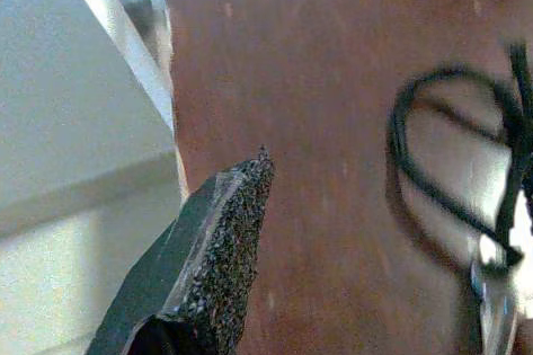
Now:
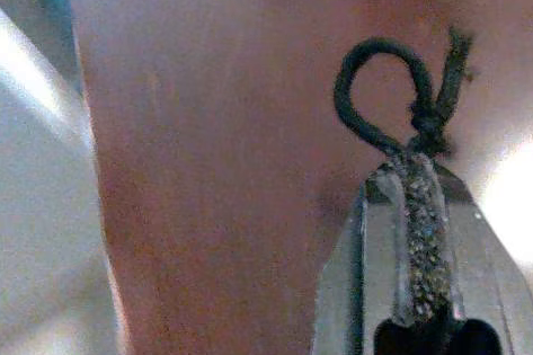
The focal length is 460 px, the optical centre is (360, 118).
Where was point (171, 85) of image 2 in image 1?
[243, 16]
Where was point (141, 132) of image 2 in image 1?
[213, 53]
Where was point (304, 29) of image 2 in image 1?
out of view
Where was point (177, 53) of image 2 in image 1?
out of view
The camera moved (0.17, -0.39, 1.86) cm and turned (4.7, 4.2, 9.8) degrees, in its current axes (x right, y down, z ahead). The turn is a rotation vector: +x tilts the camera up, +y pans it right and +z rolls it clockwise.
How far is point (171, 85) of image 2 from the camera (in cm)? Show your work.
In image 1: (243, 16)
Lens distortion: small
Without the rotation = (243, 16) rotated by (-4.7, -4.2, -9.8) degrees = (196, 77)
Shift in x = 196 - 171 = 25 px
Pixels from centre = 196 - 360 = -164 px
Depth = (focal length * move right - pixels from centre * move ahead) / shift = (460 * 0.17 - (-164) * 1.86) / 25 = (78.2 - (-305.04)) / 25 = 383.24 / 25 = 15.3 cm
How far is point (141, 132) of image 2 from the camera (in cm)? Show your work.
In image 1: (213, 53)
Lens distortion: small
Without the rotation = (213, 53) rotated by (-4.7, -4.2, -9.8) degrees = (170, 119)
Shift in x = 170 - 141 = 29 px
Pixels from centre = 170 - 360 = -190 px
Depth = (focal length * move right - pixels from centre * move ahead) / shift = (460 * 0.17 - (-190) * 1.86) / 29 = (78.2 - (-353.4)) / 29 = 431.6 / 29 = 14.9 cm
